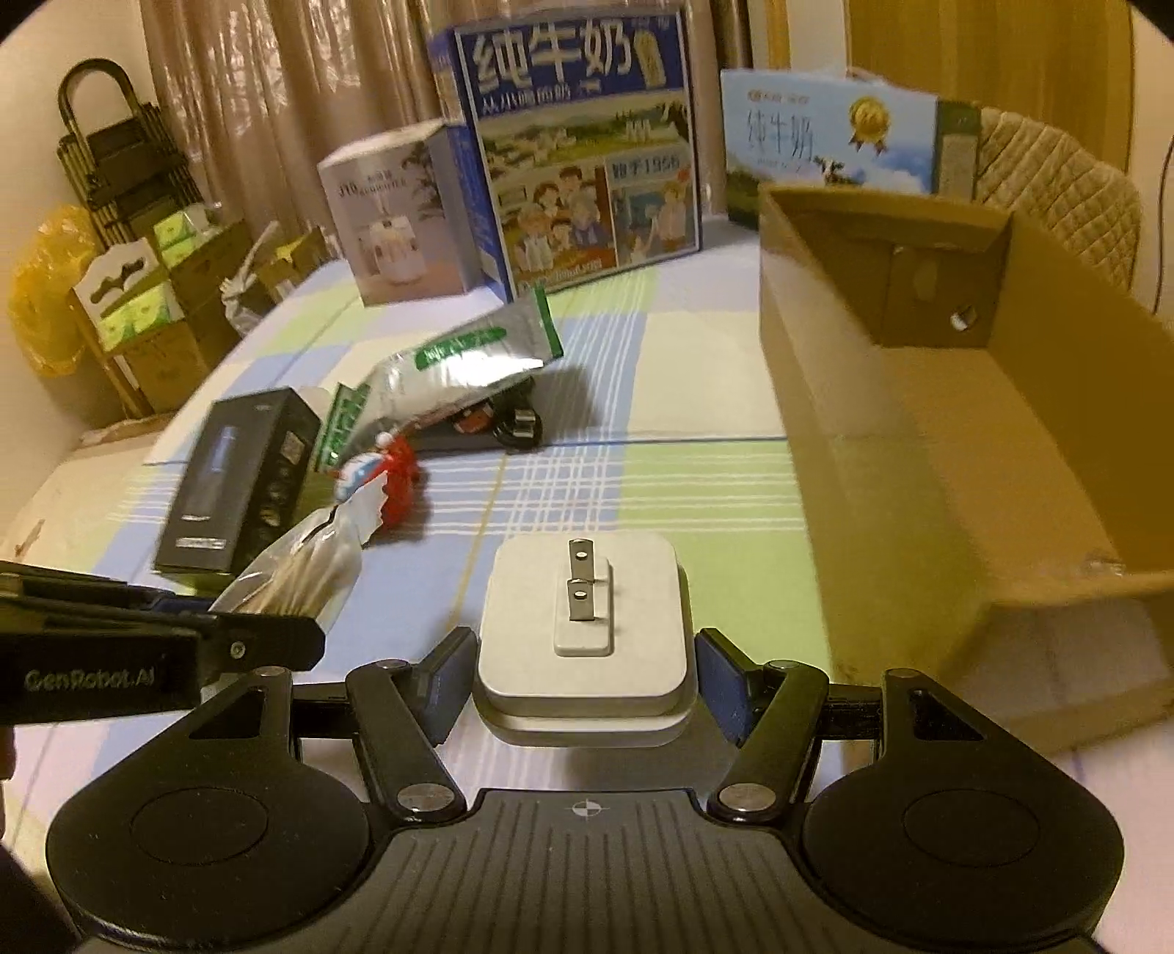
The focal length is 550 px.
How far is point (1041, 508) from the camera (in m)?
0.247
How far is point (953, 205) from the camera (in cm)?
27.9
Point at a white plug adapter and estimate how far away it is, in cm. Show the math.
Pixel: (585, 641)
Opposite edges: (481, 641), (691, 637)
Size in the image = √((691 − 481)² + (641 − 637)²) = 210 px
Actual size ≈ 5.0 cm
Distance from the camera = focal length × actual size ÷ size in the image = 550 × 5.0 ÷ 210 = 13.1 cm
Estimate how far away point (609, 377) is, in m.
0.392
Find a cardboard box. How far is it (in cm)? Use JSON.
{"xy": [976, 402], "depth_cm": 31.7}
